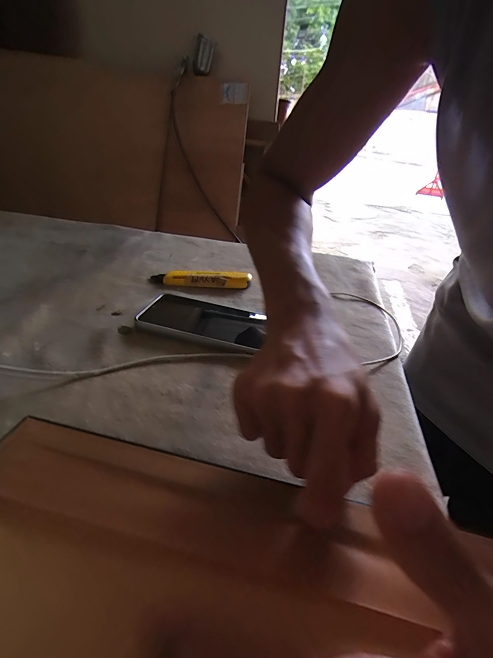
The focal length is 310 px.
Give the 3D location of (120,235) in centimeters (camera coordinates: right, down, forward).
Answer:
(-25.1, -18.6, 60.8)

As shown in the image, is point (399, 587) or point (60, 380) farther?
point (60, 380)

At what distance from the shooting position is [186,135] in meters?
1.202

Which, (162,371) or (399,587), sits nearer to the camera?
(399,587)

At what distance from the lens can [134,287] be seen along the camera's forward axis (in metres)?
0.429

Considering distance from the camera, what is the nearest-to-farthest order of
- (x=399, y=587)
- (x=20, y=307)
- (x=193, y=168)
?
1. (x=399, y=587)
2. (x=20, y=307)
3. (x=193, y=168)

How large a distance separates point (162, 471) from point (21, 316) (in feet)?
0.887

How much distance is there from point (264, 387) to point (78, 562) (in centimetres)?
12.5

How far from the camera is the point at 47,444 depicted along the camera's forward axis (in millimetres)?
198

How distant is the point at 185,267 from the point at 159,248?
0.085 m

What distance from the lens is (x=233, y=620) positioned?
13.7cm

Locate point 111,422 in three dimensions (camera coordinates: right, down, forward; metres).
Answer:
(-0.104, 0.072, 0.237)

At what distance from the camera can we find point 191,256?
54.3 cm

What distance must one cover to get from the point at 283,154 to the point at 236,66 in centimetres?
130.5

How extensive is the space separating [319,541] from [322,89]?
1.095 ft

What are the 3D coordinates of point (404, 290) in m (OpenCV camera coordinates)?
(1.215, -0.298, 2.361)

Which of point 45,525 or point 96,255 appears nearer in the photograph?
point 45,525

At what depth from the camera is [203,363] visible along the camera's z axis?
307 mm

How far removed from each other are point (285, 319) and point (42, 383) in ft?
0.707

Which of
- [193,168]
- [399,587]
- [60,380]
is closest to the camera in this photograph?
[399,587]

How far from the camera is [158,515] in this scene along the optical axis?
0.556ft

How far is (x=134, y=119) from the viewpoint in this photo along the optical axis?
43.74 inches

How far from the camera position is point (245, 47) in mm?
1289
